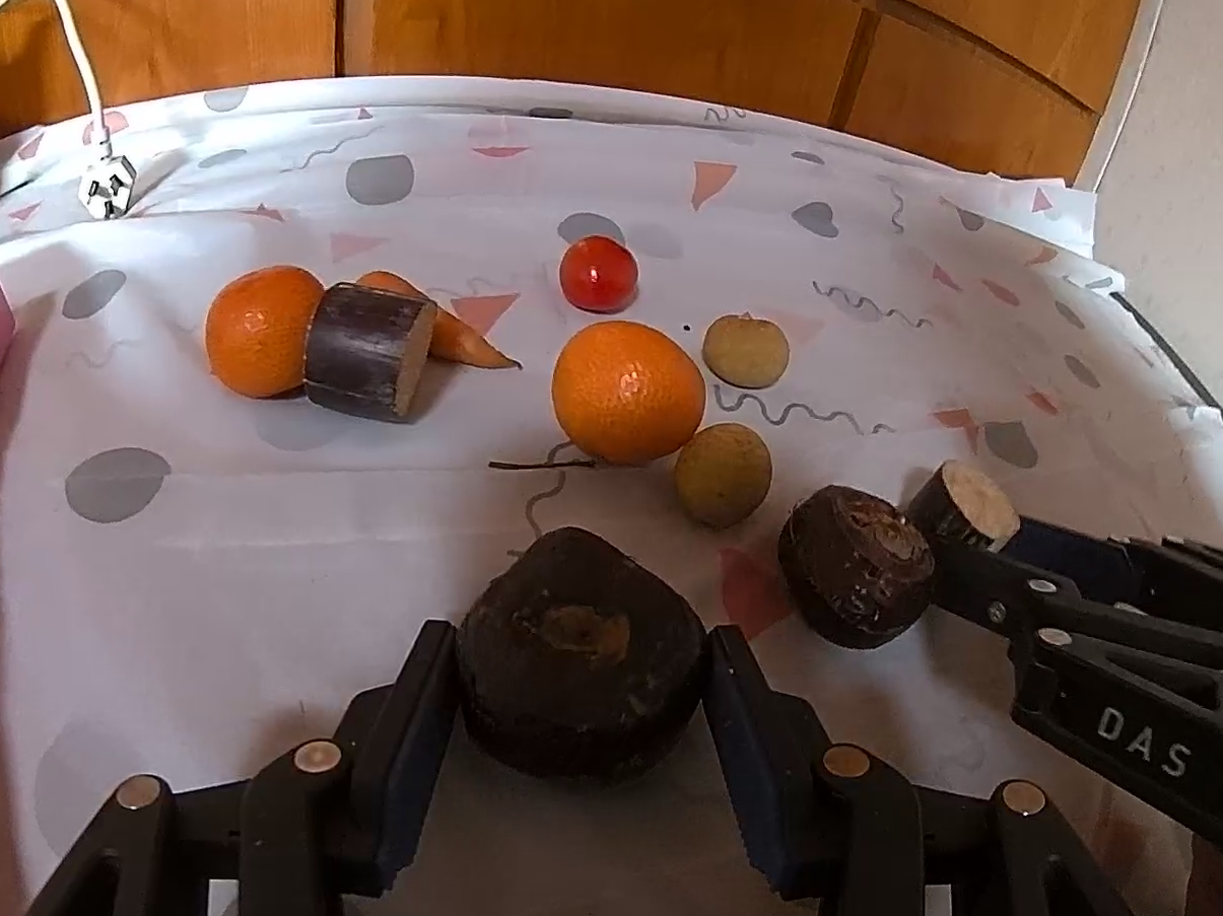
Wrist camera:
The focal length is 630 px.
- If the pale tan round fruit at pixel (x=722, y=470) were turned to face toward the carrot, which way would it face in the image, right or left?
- Left
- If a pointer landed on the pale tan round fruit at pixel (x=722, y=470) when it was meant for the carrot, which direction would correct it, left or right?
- Left
